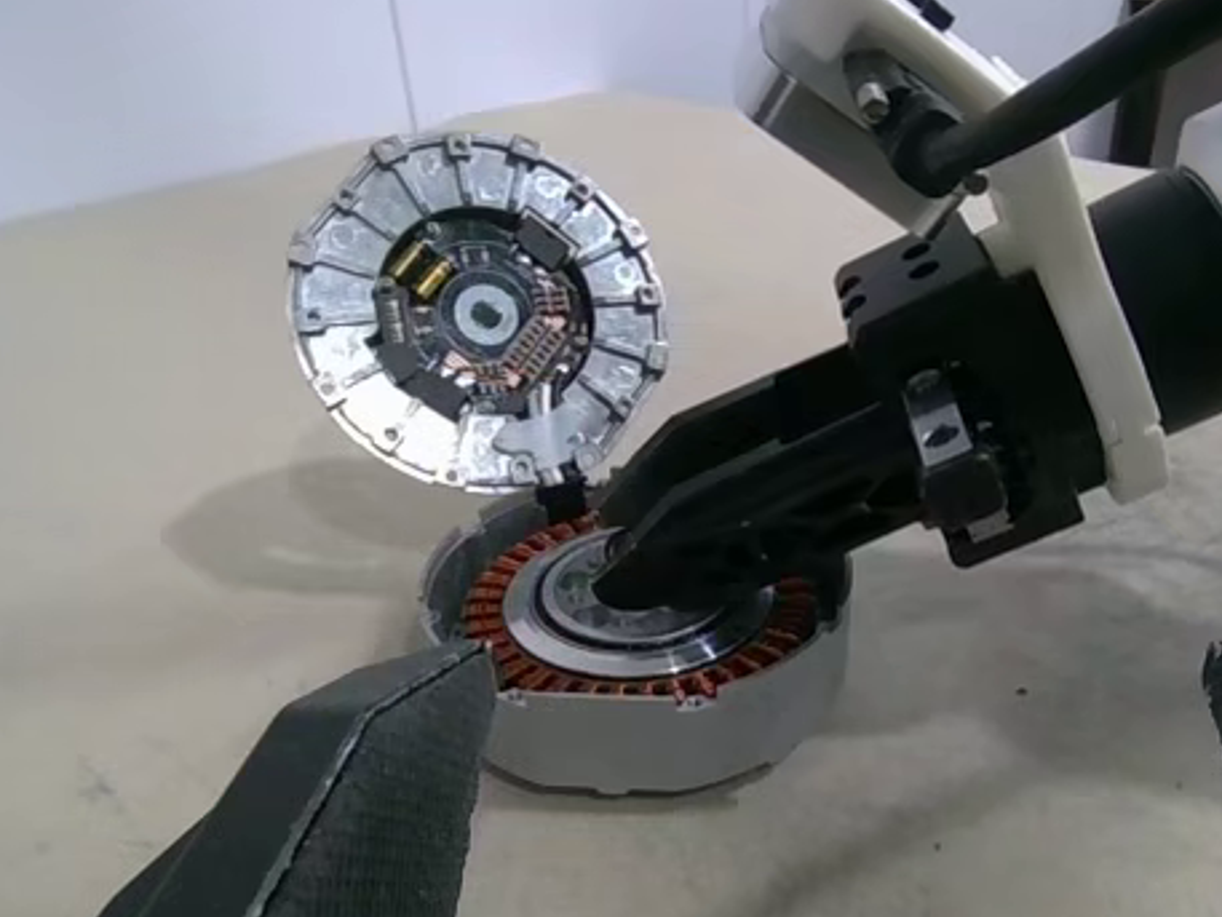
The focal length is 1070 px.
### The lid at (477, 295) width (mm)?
Approx. 85 mm.

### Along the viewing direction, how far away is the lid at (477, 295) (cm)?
Approx. 25 cm.

